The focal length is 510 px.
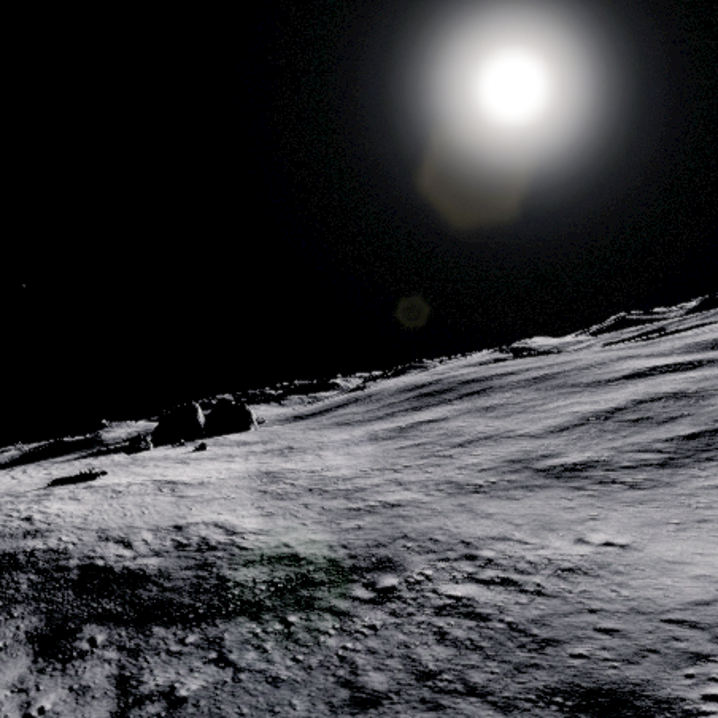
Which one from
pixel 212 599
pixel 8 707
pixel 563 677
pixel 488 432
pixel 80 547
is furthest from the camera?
pixel 488 432

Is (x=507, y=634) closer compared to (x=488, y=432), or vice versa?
(x=507, y=634)

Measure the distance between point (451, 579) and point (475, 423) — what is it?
39.2 m

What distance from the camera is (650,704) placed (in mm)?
11291

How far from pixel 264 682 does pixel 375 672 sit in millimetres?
3832

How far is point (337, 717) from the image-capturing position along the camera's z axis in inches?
553

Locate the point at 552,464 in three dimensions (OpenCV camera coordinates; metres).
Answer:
(13.02, 7.23, 33.22)

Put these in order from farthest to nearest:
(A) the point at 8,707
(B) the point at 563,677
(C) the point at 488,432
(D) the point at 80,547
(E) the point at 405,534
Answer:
(C) the point at 488,432 → (D) the point at 80,547 → (E) the point at 405,534 → (A) the point at 8,707 → (B) the point at 563,677

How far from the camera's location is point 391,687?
14.7m

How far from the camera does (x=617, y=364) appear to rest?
77.6 meters

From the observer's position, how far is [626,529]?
68.5ft

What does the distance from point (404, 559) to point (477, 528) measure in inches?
170

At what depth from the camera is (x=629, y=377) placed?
209 feet

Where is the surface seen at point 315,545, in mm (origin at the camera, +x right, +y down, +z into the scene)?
(-2297, 10268, 27506)

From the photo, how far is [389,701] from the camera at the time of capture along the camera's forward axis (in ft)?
46.2

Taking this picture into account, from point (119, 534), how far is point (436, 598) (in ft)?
76.1

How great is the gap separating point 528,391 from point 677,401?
30952 millimetres

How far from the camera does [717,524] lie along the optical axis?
62.9ft

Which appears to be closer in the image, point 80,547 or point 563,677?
point 563,677

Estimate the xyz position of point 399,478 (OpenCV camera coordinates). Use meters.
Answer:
(3.20, 9.34, 38.47)

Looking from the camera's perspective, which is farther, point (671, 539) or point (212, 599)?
point (212, 599)

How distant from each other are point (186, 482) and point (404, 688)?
38319 millimetres

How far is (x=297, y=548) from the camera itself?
27.5 m
